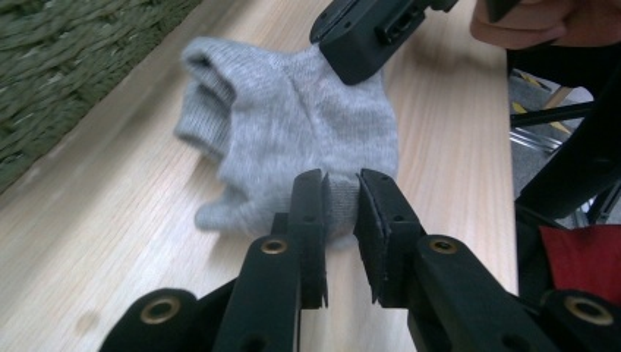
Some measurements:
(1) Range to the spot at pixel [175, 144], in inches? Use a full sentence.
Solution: From the lens, the spot at pixel [175, 144] is about 5.3 inches away.
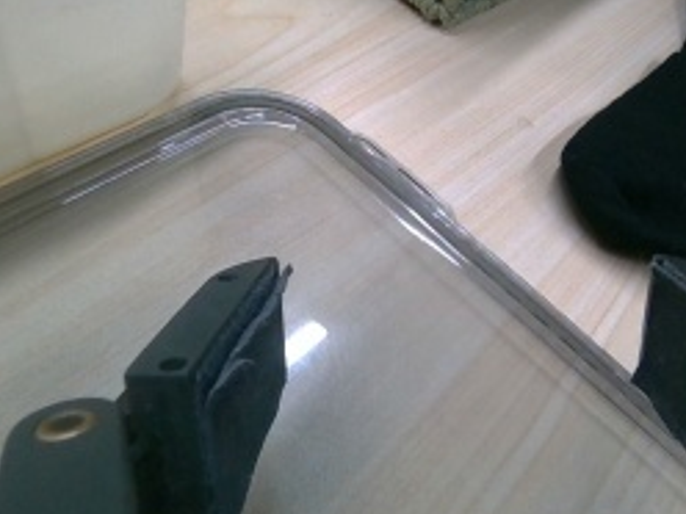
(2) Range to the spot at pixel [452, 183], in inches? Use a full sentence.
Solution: From the lens, the spot at pixel [452, 183] is about 7.6 inches away.
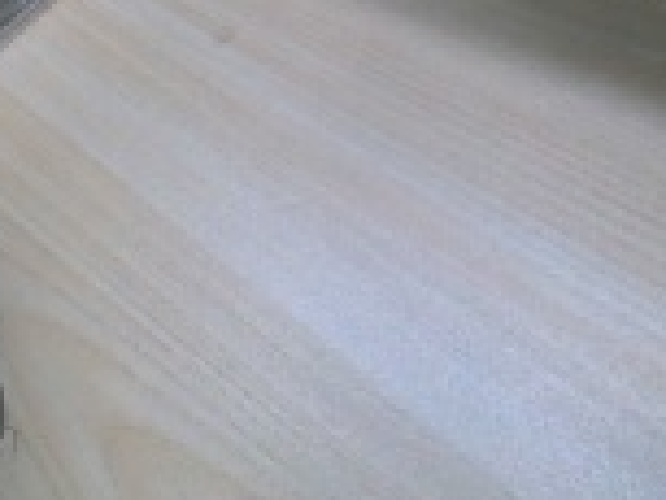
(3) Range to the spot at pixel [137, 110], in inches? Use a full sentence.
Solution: From the lens, the spot at pixel [137, 110] is about 8.6 inches away.
